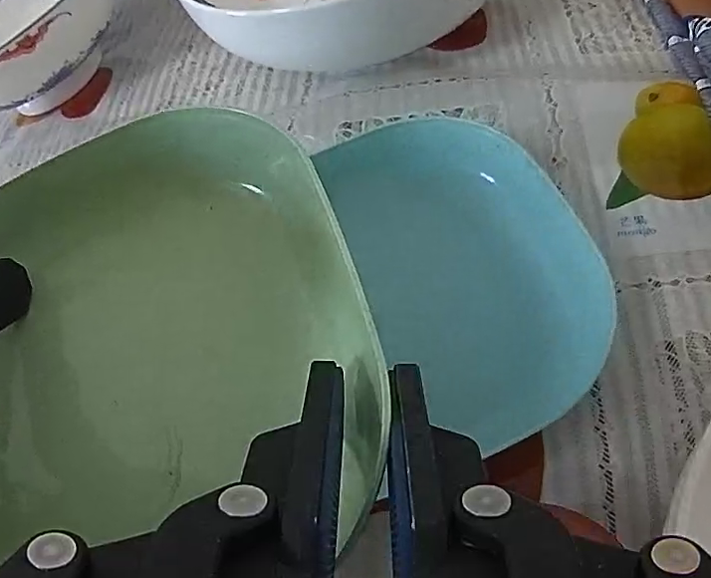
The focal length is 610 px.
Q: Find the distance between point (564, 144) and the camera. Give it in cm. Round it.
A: 26cm
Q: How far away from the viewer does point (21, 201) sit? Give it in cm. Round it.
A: 17cm
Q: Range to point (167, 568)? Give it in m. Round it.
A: 0.07m
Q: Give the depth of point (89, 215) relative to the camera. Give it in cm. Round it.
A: 18cm
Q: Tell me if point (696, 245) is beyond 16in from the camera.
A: no
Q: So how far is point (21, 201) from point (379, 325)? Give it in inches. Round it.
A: 5in
